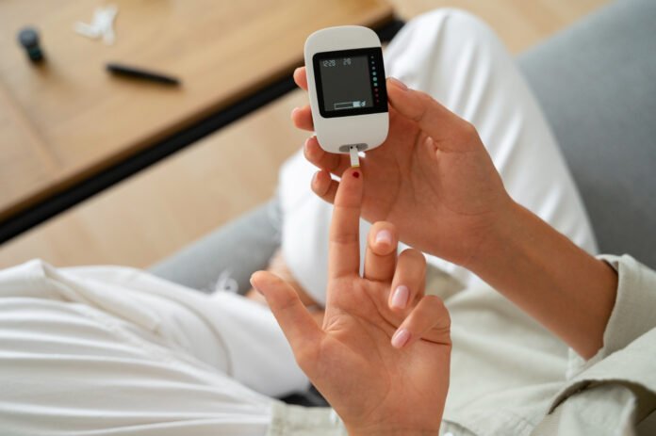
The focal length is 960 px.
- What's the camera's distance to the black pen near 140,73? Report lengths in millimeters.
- roughly 1422 mm
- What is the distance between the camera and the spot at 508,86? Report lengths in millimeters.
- roughly 1370 mm
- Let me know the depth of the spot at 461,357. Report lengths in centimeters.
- roughly 124.1 cm
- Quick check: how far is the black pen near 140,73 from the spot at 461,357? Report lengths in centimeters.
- roughly 62.3 cm
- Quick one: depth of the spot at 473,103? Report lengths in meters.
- roughly 1.371 m
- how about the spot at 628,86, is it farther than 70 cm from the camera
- yes
